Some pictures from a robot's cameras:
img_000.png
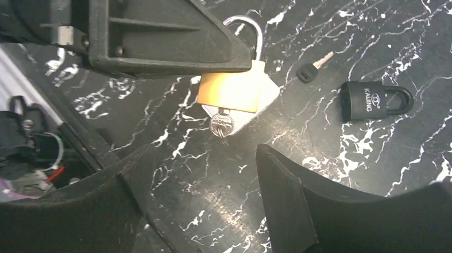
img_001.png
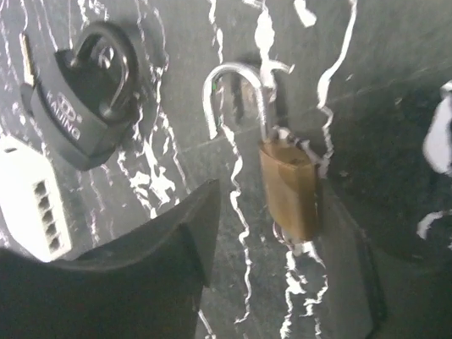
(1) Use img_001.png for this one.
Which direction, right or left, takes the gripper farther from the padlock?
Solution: Right.
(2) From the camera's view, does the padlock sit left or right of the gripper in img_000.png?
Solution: Right.
